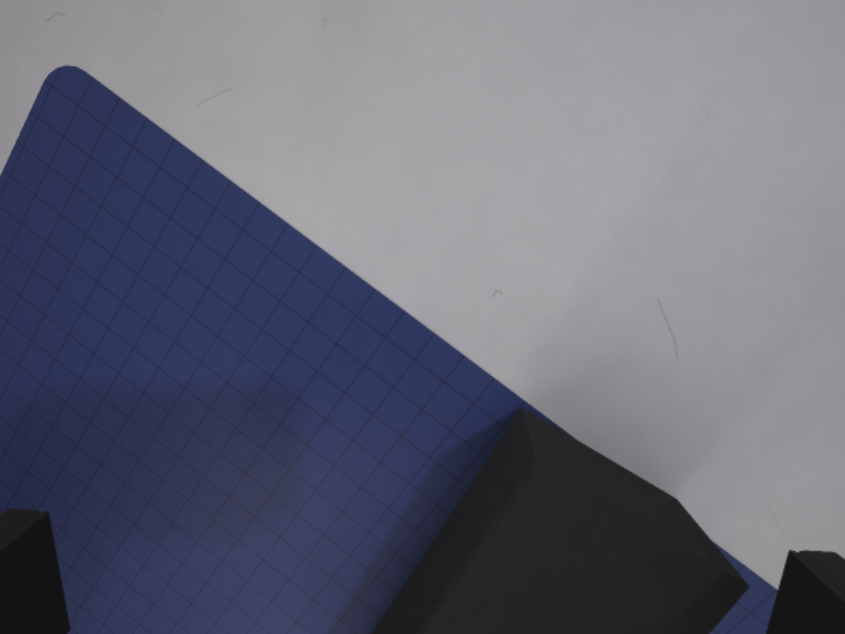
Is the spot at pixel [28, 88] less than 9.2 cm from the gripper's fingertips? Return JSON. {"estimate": false}
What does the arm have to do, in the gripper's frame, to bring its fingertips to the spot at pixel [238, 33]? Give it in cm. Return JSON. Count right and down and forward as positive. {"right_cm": -3.9, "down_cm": -9.4, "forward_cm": 5.6}
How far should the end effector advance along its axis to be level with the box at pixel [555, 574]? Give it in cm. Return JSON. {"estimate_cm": 0.6}
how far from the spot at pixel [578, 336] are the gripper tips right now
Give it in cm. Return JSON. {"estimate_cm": 6.2}
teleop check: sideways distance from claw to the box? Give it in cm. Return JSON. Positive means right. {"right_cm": 2.5}
